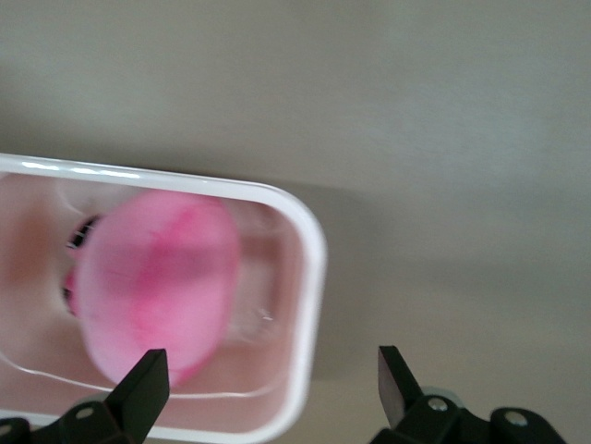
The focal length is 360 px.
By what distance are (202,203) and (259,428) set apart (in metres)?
0.200

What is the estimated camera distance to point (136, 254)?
0.282 meters

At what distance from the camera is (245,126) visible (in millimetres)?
398

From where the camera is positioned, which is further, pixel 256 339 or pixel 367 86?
pixel 256 339

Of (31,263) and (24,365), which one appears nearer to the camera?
(24,365)

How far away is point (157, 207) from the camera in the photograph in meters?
0.296

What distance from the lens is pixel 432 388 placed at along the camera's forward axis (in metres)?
0.467

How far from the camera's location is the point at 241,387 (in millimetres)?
363

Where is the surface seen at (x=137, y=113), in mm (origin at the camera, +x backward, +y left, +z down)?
(-396, 179, -123)

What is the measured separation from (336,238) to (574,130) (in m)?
0.291

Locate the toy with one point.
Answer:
(157,288)

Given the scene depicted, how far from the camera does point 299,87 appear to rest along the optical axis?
1.276 ft

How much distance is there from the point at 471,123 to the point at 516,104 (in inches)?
2.04

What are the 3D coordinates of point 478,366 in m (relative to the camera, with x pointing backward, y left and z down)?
(-0.461, -0.235, 0.186)

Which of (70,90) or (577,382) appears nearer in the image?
(70,90)

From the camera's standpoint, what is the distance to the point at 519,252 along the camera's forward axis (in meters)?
0.426

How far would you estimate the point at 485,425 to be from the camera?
10.1 cm

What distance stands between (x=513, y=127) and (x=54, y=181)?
522 millimetres
